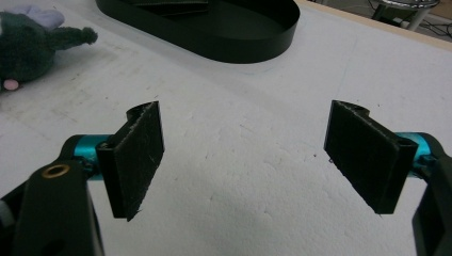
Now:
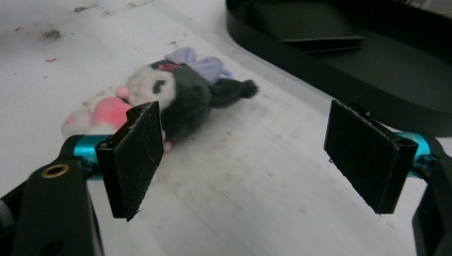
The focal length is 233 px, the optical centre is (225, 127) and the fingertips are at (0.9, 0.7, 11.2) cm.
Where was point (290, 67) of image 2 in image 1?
[144, 26]
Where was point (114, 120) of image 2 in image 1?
out of view
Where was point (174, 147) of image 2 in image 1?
[23, 87]
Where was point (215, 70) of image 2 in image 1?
[52, 19]
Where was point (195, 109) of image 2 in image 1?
[28, 46]
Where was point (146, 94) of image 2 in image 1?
out of view
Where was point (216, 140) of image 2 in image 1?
[66, 79]
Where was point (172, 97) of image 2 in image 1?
out of view
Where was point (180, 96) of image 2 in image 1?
[7, 32]
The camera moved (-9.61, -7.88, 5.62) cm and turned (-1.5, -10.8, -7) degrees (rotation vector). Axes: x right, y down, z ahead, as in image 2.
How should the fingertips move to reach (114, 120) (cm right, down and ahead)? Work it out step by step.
In image 1: out of view, so can't triangulate
Depth ≈ 14.3 cm
Right of the camera = (x - centre x) × depth / focal length = (114 - 225) × 14.3 / 233 = -6.8 cm
Down from the camera = (y - centre y) × depth / focal length = (120 - 127) × 14.3 / 233 = -0.4 cm
Offset = (right, down, depth) - fingertips = (-6.8, -0.4, 14.3) - (0.9, 0.7, 11.2) = (-7.7, -1.1, 3.1) cm
Between the fingers? no
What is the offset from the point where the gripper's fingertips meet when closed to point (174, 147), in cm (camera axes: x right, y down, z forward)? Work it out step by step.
In image 1: (23, 87)
Lens distortion: small
With the camera's turn undone = (23, 87) rotated by (1.5, 10.8, 7) degrees = (95, 67)
Shift in y = 67 - 147 = -80 px
Pixels from centre = 67 - 127 = -60 px
Depth = (focal length × move down - pixels from centre × move ahead) / shift = (233 × (-7.88) - (-60) × 5.62) / (-80) = (-1836.04 - (-337.2)) / (-80) = -1498.84 / (-80) = 18.7 cm
Right of the camera = (x - centre x) × depth / focal length = (174 - 225) × 18.7 / 233 = -4.1 cm
Down from the camera = (y - centre y) × depth / focal length = (147 - 127) × 18.7 / 233 = 1.6 cm
Offset = (right, down, depth) - fingertips = (-4.1, 1.6, 18.7) - (0.9, 0.7, 11.2) = (-5.0, 0.9, 7.5) cm
Between the fingers? no
